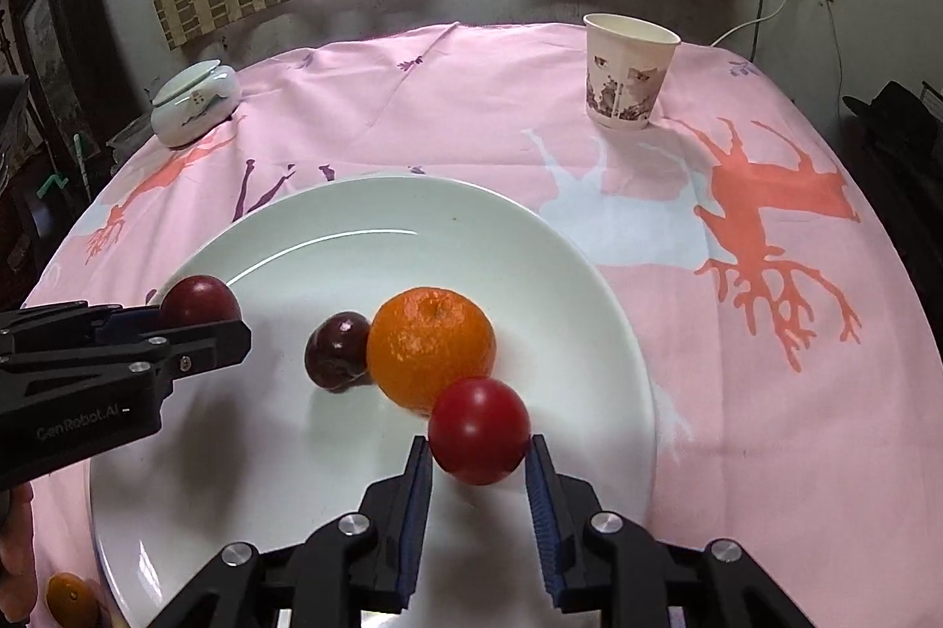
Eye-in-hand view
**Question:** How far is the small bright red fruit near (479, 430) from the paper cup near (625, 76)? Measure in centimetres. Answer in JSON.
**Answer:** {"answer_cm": 26.2}

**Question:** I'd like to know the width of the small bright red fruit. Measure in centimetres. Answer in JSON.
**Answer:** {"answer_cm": 2.9}

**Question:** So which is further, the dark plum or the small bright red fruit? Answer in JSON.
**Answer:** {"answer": "dark plum"}

